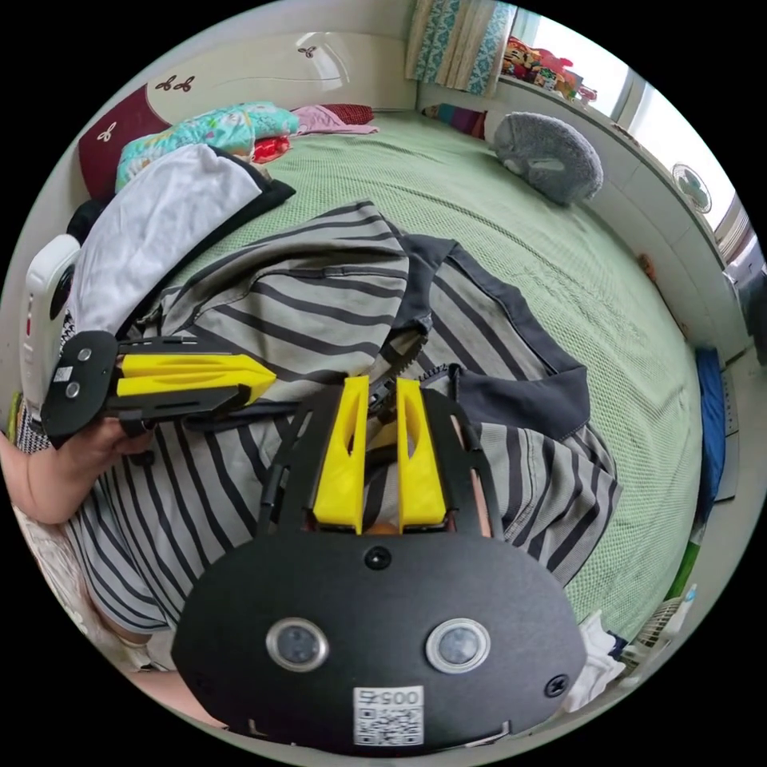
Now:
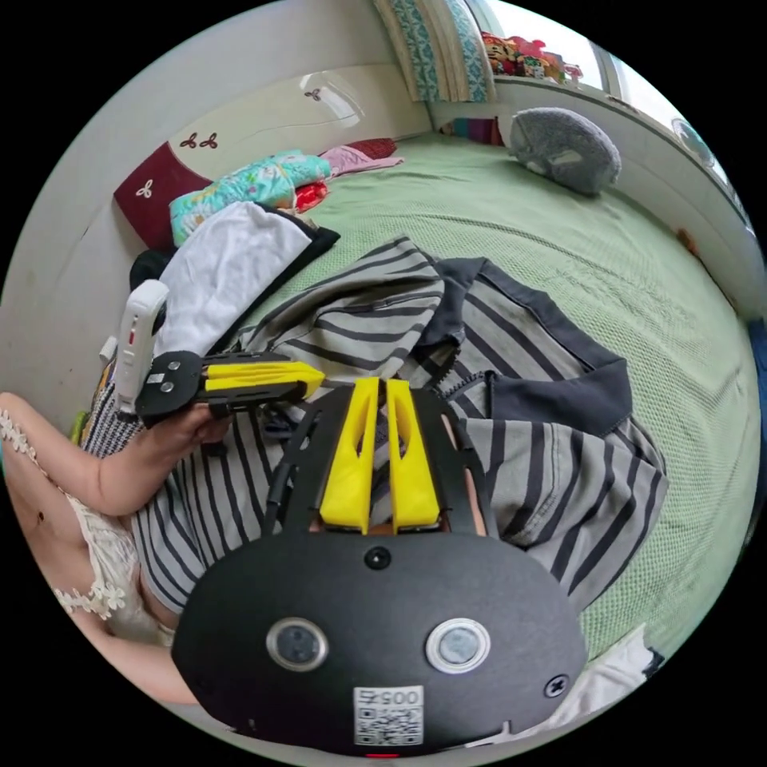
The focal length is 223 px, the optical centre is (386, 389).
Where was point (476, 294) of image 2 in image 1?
[445, 278]
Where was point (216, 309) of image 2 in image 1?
[141, 265]
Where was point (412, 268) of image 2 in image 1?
[374, 237]
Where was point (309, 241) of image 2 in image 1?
[259, 192]
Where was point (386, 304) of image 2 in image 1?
[341, 272]
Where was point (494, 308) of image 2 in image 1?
[462, 296]
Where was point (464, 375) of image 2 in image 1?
[427, 367]
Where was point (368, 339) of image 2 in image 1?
[319, 313]
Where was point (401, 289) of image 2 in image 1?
[360, 259]
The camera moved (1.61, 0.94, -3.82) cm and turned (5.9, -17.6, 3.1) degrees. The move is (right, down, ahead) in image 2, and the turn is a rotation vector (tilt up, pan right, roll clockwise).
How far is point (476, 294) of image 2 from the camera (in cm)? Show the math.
Same point in image 1: (445, 278)
Lens distortion: too large to triangulate
Depth by eye ~ 25.0 cm
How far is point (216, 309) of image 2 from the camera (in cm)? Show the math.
Same point in image 1: (141, 265)
Lens distortion: too large to triangulate
Depth by eye ~ 30.7 cm
